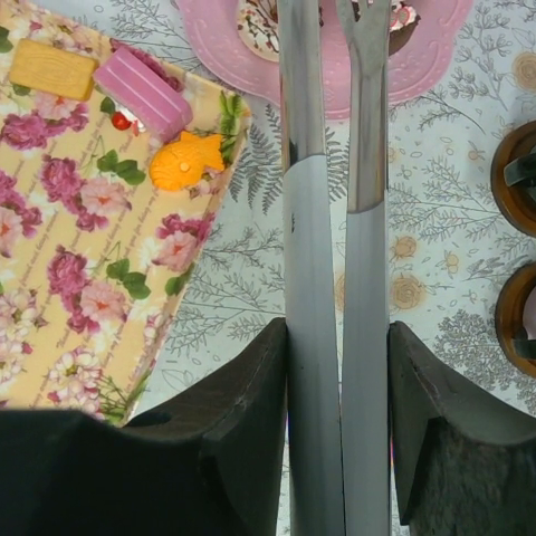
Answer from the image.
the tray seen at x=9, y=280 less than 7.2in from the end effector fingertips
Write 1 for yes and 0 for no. 0
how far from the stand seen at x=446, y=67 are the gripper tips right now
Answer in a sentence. The straight-line distance between the gripper tips and the stand is 13.3in.
